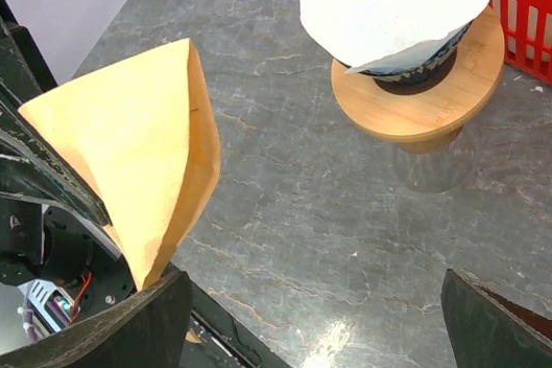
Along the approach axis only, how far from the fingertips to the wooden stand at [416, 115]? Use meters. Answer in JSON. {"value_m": 0.17}
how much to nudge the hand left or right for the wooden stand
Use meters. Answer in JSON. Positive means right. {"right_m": 0.07}
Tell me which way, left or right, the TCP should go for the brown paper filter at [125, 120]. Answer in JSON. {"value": "left"}
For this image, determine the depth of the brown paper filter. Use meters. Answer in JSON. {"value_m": 0.13}
